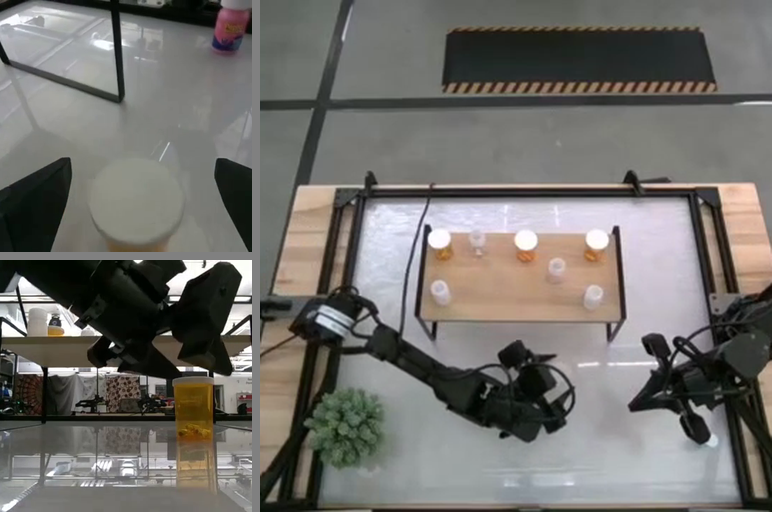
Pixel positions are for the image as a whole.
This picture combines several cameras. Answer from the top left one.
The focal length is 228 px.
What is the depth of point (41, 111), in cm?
25.0
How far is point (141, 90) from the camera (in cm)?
26.6
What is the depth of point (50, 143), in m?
0.218
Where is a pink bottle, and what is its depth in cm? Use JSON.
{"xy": [230, 28], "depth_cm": 28.8}
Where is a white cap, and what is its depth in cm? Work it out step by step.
Location: (136, 199)
Opposite edges: (88, 204), (183, 204)
Size in the image = 183 - 88 = 95 px
True size ≈ 4.3 cm
Depth = focal length * true size / size in the image = 228 * 4.3 / 95 = 10.3 cm
